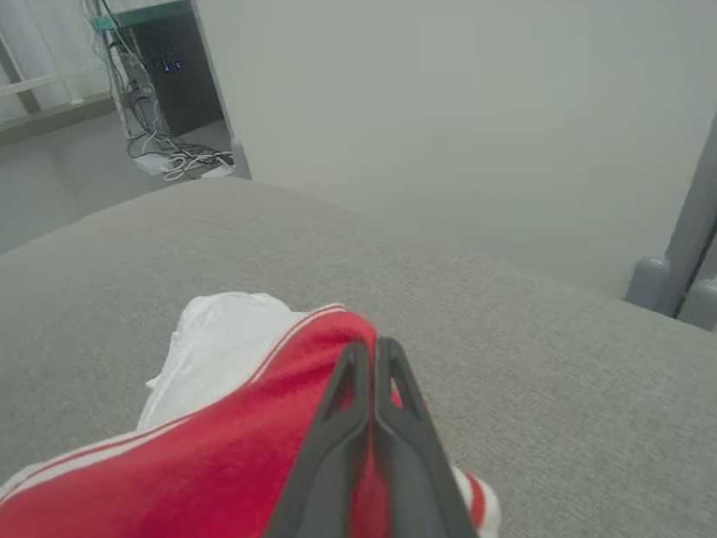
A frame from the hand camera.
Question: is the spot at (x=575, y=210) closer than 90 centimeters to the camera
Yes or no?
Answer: Yes

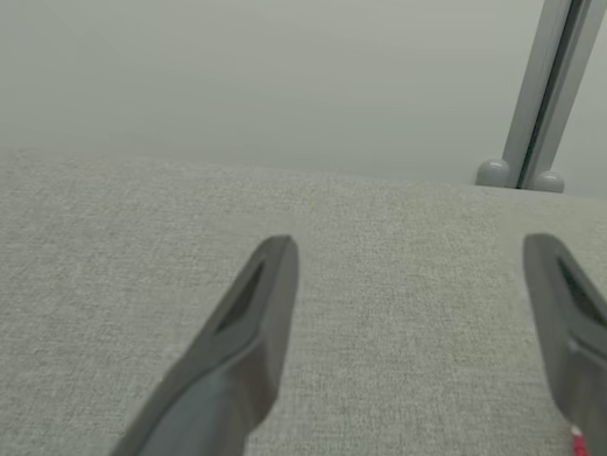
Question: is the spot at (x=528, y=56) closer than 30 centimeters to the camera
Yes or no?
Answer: No

